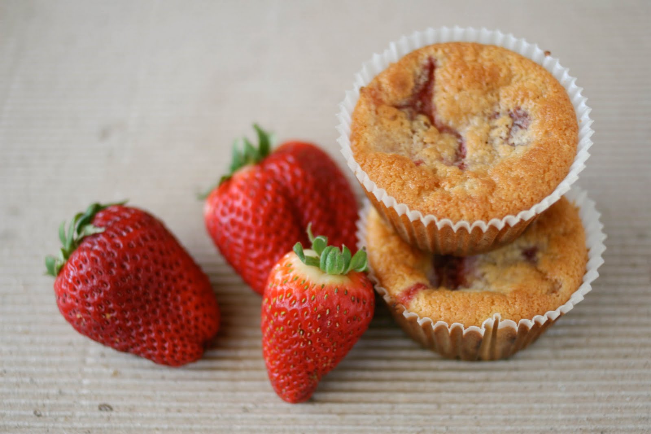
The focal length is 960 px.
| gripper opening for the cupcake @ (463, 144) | 2.7 inches |
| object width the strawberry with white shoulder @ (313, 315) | 1.2 inches |
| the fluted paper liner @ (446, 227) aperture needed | 2.8 inches |
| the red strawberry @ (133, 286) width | 1.5 inches |
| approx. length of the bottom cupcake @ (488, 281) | 2.5 inches |
